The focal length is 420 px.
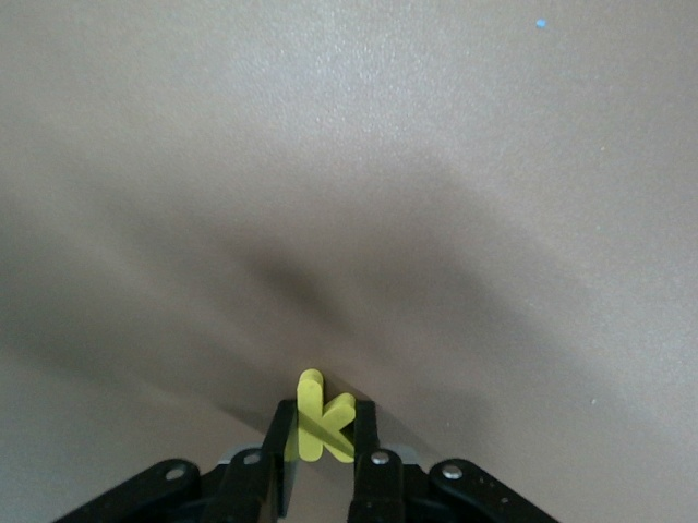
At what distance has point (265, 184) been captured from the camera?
5.47 inches

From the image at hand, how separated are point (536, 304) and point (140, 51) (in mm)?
153

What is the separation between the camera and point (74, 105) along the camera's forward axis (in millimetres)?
134

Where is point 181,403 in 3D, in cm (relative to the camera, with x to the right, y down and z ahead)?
(-6.5, 5.2, 15.9)

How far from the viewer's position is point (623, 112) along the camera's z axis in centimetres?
13.1

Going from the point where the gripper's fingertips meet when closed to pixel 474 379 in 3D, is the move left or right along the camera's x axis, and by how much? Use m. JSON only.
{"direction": "right", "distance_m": 0.055}

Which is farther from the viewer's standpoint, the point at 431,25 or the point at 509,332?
the point at 509,332

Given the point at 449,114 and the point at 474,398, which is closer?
the point at 449,114

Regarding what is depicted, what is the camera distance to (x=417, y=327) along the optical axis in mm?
150

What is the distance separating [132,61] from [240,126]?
0.125 ft

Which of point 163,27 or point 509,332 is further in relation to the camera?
point 509,332

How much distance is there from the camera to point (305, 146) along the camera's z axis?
0.136m

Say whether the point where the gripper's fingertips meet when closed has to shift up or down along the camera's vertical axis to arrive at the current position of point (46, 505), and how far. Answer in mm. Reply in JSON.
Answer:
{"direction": "down", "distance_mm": 35}

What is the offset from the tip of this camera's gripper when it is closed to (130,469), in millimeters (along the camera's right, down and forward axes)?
(-78, 19, 3)

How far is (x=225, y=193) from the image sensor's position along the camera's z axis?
0.140 m

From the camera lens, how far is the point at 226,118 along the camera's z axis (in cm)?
13.4

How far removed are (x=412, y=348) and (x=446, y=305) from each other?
20 mm

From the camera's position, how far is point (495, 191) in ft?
0.452

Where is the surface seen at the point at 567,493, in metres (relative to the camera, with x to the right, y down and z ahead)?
(0.086, 0.090, 0.167)

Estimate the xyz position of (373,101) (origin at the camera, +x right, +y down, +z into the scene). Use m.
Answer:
(0.007, -0.052, 0.132)

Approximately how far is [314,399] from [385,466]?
4.6 cm

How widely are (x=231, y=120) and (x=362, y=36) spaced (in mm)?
48

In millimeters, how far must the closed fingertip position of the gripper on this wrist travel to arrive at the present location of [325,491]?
29

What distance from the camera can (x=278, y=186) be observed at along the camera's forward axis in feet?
0.456
